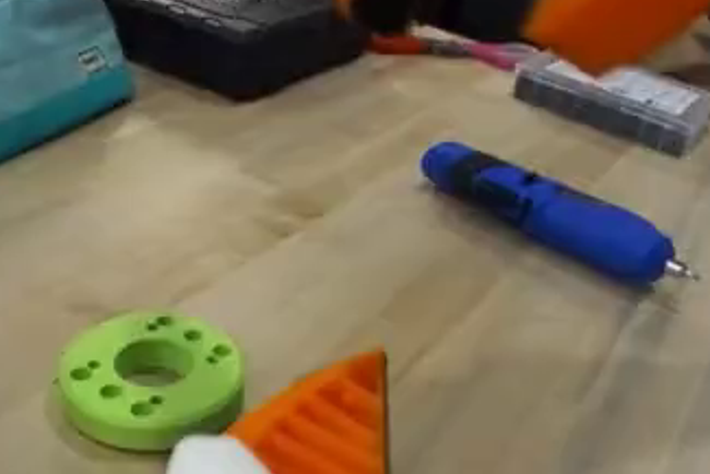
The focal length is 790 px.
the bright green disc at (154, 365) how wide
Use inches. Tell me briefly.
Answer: Side to side, the width of the bright green disc at (154, 365) is about 3.3 inches.
